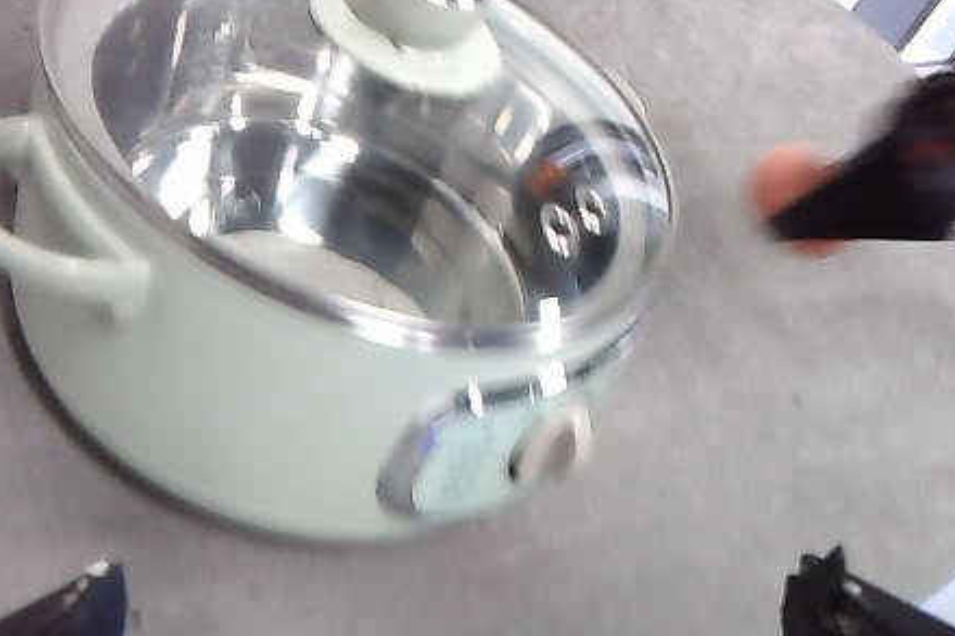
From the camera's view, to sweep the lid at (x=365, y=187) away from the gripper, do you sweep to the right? no
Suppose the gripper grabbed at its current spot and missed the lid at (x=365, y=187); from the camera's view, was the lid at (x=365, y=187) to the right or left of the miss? left
